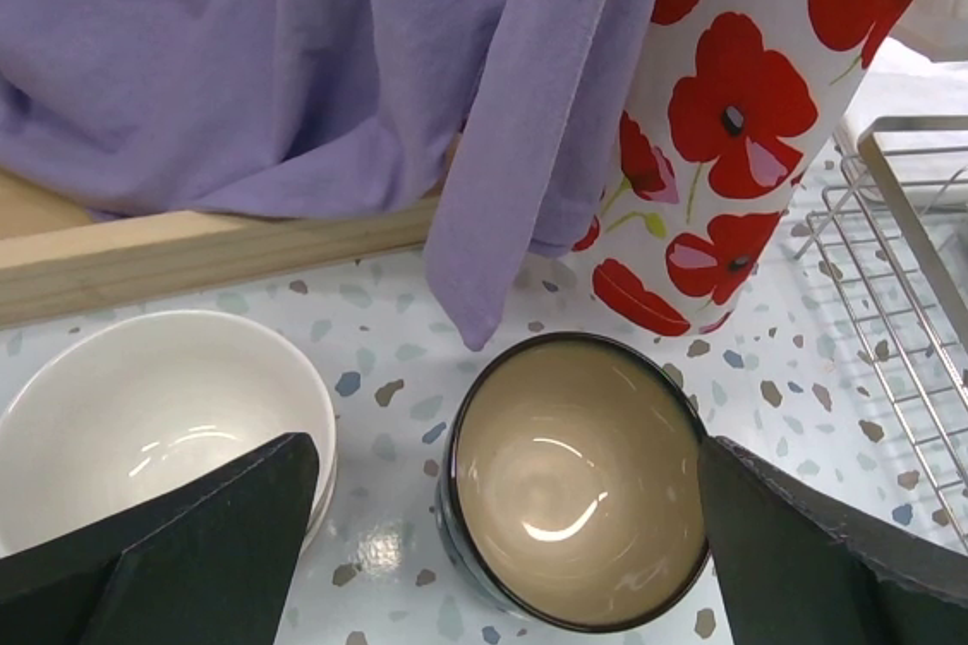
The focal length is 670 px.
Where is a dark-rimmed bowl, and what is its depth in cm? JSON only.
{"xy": [575, 481], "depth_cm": 32.9}
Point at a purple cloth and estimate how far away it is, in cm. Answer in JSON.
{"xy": [241, 45], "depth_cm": 31.6}
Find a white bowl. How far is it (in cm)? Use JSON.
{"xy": [155, 422], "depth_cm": 28.4}
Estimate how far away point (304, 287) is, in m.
0.380
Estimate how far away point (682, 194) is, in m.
0.271
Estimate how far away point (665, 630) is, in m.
0.352
